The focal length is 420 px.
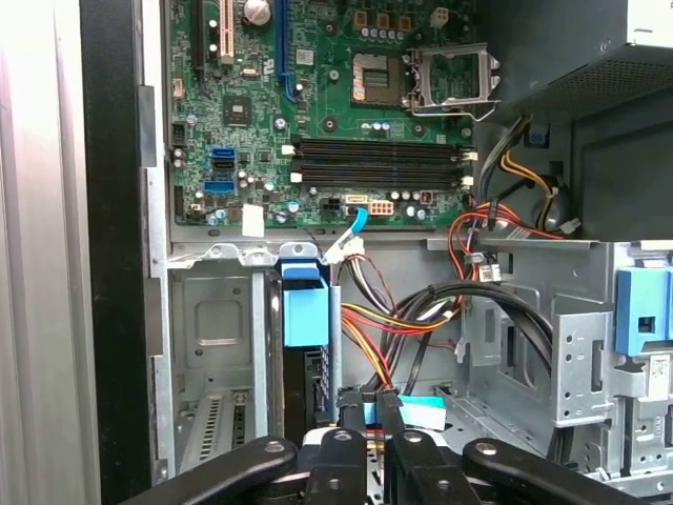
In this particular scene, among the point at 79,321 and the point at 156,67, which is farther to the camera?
the point at 79,321

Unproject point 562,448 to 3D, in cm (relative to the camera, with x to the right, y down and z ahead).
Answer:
(13.4, 11.4, 24.5)

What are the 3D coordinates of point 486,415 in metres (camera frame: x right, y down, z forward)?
(0.123, 0.129, 0.339)

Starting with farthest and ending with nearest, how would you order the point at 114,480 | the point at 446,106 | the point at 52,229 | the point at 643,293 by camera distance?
the point at 446,106 → the point at 52,229 → the point at 643,293 → the point at 114,480

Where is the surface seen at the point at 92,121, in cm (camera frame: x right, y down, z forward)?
(-9.3, -5.2, 15.7)

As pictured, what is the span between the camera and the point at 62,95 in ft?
1.025

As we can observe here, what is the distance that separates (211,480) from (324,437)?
34mm

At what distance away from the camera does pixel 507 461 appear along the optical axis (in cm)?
10.2

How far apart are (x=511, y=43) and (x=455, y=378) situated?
11.37 inches

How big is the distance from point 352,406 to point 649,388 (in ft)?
0.626

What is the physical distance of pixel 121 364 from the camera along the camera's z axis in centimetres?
16.4

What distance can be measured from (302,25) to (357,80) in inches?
2.38

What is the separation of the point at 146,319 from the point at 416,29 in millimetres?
317

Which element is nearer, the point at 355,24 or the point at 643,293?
the point at 643,293

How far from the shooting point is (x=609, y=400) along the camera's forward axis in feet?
0.753

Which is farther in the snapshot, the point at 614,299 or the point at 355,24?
the point at 355,24

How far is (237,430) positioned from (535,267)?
0.232 metres

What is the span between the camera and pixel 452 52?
342 millimetres

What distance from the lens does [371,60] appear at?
0.340 metres

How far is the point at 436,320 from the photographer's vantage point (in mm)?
314

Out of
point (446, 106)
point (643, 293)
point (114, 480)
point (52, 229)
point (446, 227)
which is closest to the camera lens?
point (114, 480)

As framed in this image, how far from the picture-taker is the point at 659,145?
1.015 ft

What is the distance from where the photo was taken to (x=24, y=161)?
0.309m
